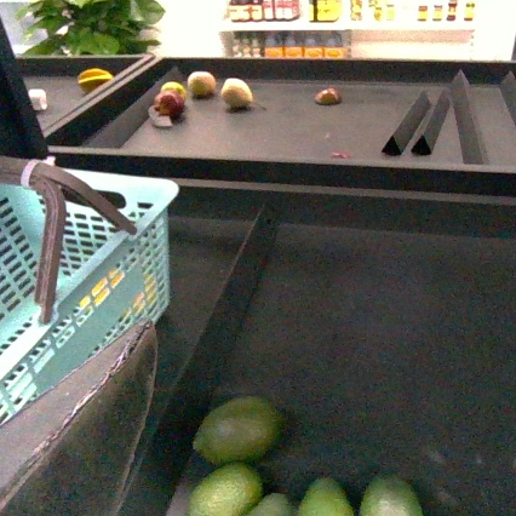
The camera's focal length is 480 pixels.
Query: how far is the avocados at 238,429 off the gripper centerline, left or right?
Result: Left by 0.086 metres
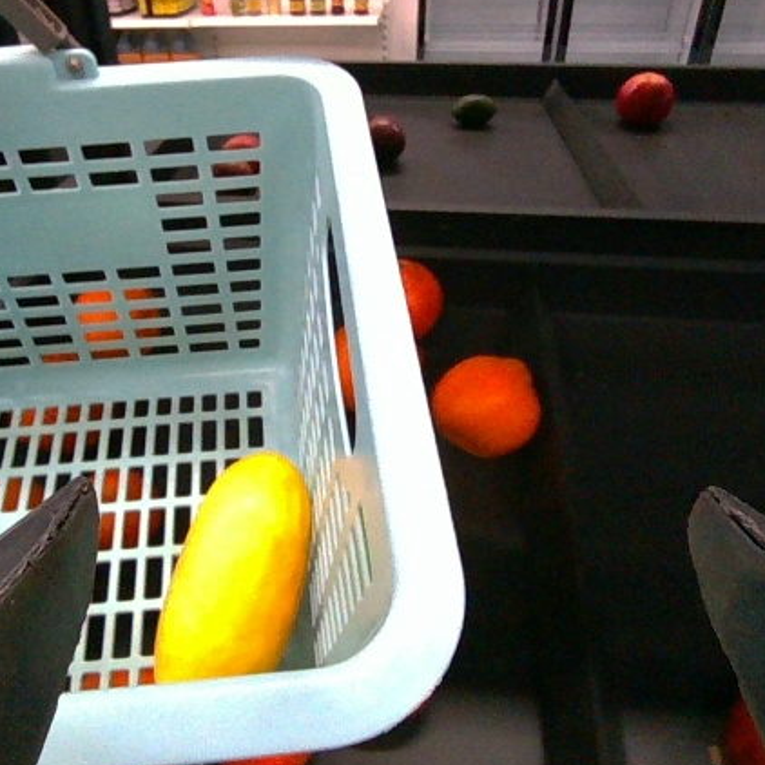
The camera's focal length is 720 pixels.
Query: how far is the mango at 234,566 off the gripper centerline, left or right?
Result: Left by 0.047 metres
